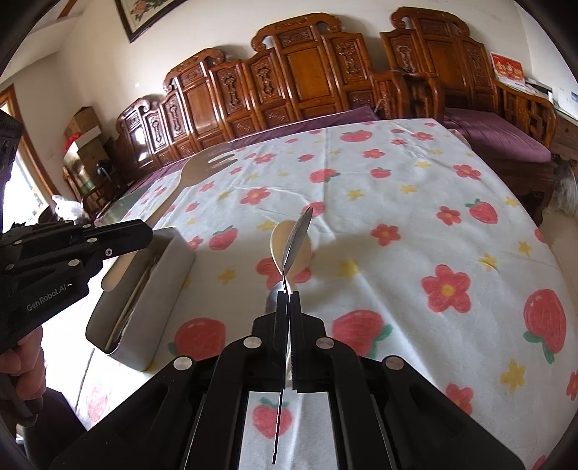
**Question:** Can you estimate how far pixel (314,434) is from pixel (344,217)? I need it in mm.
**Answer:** 248

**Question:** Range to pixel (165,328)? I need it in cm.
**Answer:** 24.0

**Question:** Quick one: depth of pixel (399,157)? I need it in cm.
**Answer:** 35.1

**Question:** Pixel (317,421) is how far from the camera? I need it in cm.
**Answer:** 13.1

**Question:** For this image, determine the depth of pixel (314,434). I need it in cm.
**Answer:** 12.4

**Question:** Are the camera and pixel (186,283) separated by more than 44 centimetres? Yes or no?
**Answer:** No

